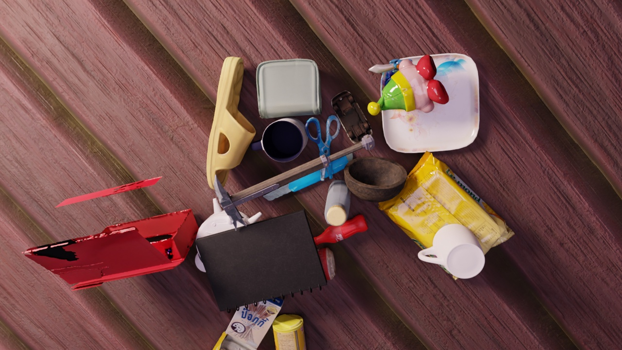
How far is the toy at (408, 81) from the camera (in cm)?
83.0
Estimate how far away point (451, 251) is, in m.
0.787
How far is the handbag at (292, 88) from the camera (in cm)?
87.3
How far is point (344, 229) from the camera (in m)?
0.918
